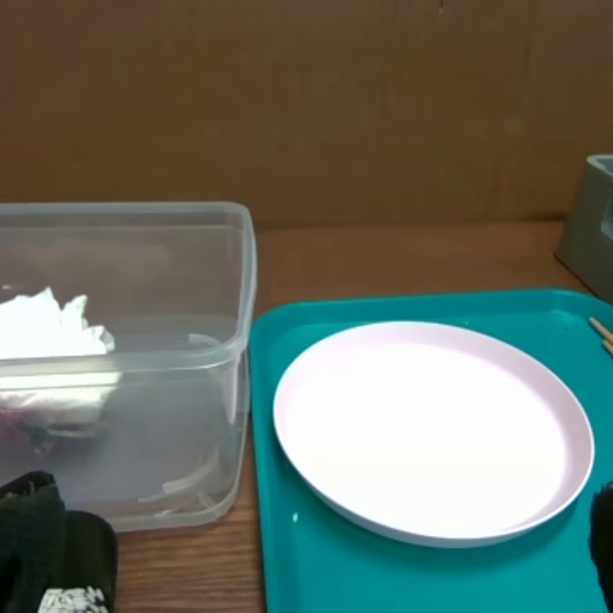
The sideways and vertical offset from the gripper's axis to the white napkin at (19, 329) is 0.18 meters left and 0.08 meters down.
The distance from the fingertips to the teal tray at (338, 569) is 0.19 meters.
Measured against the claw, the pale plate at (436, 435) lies right.
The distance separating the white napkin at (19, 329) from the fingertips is 0.30 meters.
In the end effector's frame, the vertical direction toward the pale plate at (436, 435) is down.
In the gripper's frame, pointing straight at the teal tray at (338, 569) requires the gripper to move down.
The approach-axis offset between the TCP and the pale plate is 0.20 meters.
